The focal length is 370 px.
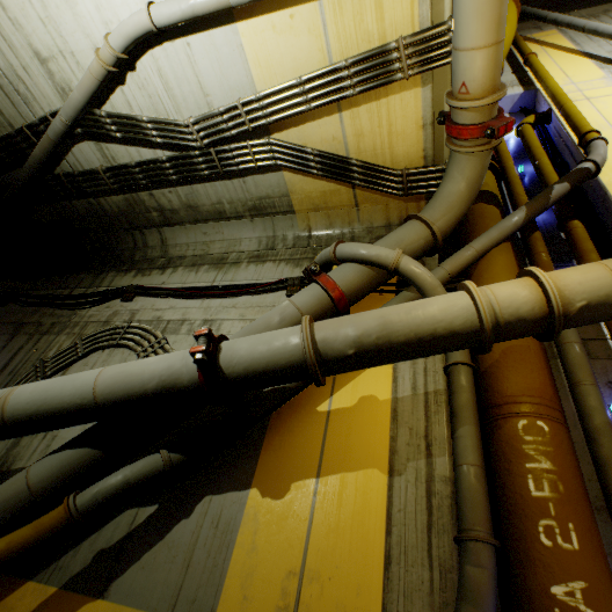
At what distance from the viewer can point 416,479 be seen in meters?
3.37

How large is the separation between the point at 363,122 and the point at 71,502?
5.24 metres

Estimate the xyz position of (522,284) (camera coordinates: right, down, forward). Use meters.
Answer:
(1.78, -0.18, 3.02)

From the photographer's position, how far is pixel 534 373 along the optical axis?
3493 millimetres

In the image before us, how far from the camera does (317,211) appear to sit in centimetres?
610

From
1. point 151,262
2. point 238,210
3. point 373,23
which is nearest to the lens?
point 373,23

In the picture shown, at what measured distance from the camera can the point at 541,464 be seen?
2.96 m

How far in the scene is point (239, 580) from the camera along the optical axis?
10.5 feet

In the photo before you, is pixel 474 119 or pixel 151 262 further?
pixel 151 262

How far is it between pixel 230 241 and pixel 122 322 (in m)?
2.25

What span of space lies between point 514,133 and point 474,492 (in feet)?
26.1

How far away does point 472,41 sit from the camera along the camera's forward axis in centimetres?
358

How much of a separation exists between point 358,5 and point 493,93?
69.9 inches

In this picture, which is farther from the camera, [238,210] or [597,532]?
[238,210]

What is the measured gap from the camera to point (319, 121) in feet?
16.4

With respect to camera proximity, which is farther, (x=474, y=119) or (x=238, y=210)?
(x=238, y=210)

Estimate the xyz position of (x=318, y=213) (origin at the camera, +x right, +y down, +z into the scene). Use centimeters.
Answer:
(21, -154, 612)

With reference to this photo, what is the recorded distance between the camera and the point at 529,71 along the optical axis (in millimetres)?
8974

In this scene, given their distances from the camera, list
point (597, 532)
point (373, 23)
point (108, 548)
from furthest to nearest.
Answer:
point (373, 23) > point (108, 548) > point (597, 532)

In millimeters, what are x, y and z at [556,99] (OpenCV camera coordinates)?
(4803, -3965, 6862)

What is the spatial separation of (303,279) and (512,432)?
3288 millimetres

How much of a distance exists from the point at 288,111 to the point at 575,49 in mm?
9349

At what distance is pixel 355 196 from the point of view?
576 centimetres
